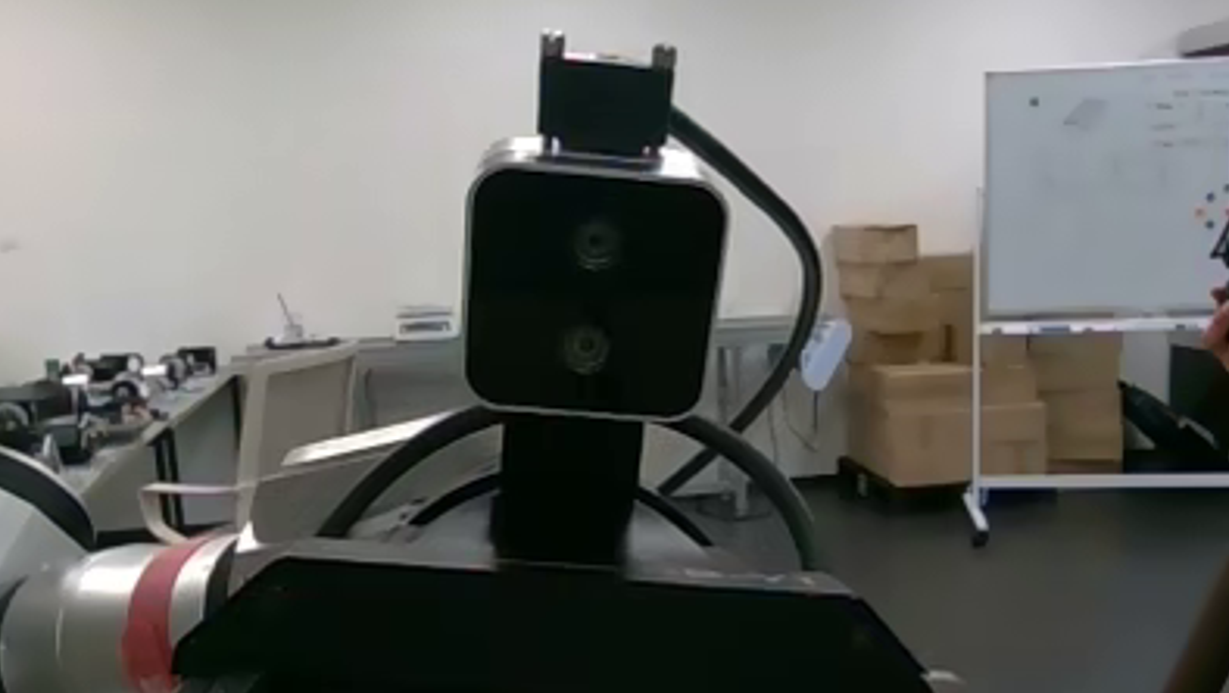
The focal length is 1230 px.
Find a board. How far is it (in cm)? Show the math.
Pixel: (1130, 188)
Edges: (1153, 63), (1162, 313)
Size in the image = √((1162 − 1153)² + (313 − 63)²) = 250 px
Actual size ≈ 90.1 cm
Depth = focal length × actual size ÷ size in the image = 1230 × 90.1 ÷ 250 = 443.3 cm
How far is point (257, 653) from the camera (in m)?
0.184
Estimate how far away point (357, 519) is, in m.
0.284
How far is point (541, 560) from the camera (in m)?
0.208
